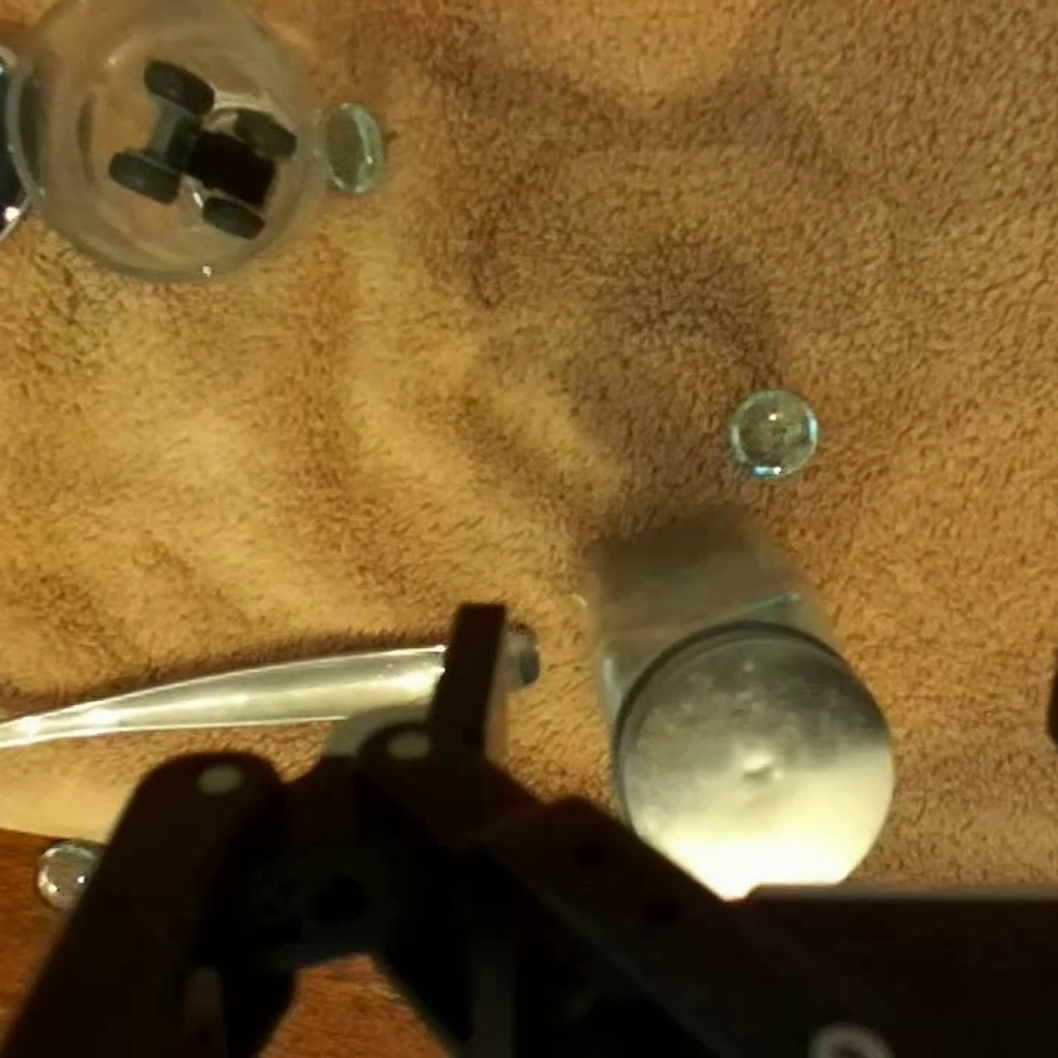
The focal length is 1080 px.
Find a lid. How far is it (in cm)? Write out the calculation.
Position in the image: (753, 744)
Edge pixels: (616, 778), (889, 739)
Apparent size = √((889 - 616)² + (778 - 739)²) = 276 px
Actual size ≈ 4.2 cm
Distance = focal length × actual size / apparent size = 1080 × 4.2 / 276 = 16.4 cm
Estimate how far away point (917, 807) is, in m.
0.278
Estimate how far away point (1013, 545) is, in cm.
26.4
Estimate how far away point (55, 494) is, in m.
0.257
